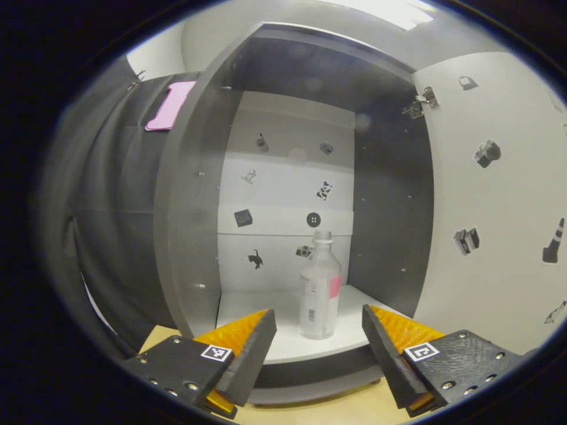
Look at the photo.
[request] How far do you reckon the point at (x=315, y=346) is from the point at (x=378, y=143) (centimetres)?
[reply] 60.7 cm
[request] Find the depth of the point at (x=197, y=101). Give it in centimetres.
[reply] 16.6 cm
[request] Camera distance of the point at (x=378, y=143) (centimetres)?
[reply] 47.2 cm
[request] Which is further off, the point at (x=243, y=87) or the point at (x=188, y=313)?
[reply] the point at (x=243, y=87)
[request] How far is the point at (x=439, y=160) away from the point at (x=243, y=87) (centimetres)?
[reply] 62.3 cm
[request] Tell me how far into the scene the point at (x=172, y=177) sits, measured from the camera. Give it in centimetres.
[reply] 16.6 cm
